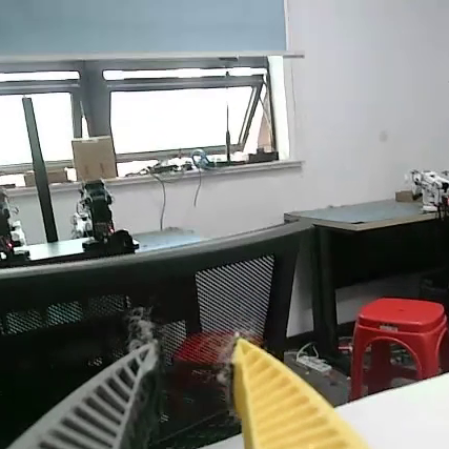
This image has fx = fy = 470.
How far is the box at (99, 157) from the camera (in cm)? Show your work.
Real span ≈ 15.5 cm
Edges: (74, 160), (115, 156)
Apparent span = sqrt((115 - 74)^2 + (160 - 156)^2) = 41 px
Distance = focal length * real span / apparent span = 470 * 15.5 / 41 = 177.7 cm
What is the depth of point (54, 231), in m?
1.392
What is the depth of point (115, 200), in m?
1.873
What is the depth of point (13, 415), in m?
0.537
